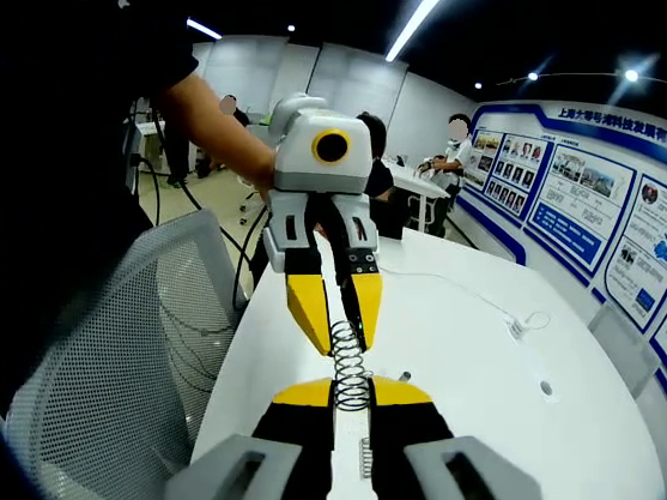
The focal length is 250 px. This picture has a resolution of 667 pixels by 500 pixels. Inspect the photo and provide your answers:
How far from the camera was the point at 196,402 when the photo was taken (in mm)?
261

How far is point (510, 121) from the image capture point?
8.894ft

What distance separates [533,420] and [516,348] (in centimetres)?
20.2

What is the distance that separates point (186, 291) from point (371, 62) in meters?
4.961

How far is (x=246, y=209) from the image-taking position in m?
2.597

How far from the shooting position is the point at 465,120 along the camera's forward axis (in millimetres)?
2189

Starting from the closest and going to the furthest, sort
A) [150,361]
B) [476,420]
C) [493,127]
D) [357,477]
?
[357,477], [150,361], [476,420], [493,127]

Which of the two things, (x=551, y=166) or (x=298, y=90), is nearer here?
(x=551, y=166)

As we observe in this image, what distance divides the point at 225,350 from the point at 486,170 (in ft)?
13.656

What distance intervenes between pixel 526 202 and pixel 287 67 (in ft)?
14.768

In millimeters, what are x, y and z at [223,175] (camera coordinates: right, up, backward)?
(-1711, 1147, -3522)

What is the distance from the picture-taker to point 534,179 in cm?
220.7

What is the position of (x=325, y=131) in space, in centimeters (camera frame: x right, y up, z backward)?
(-0.7, 8.4, -16.5)

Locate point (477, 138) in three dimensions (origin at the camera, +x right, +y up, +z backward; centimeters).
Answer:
(251.8, 203.9, -367.0)

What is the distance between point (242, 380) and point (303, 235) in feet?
0.704

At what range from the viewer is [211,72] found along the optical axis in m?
3.749

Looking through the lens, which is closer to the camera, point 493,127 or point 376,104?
point 493,127

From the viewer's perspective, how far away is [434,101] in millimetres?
3915

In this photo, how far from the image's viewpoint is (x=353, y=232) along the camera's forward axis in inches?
7.29

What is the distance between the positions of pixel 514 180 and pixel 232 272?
3.507 m

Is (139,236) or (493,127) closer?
(139,236)

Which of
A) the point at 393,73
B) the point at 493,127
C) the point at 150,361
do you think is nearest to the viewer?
the point at 150,361

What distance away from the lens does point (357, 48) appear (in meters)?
3.576
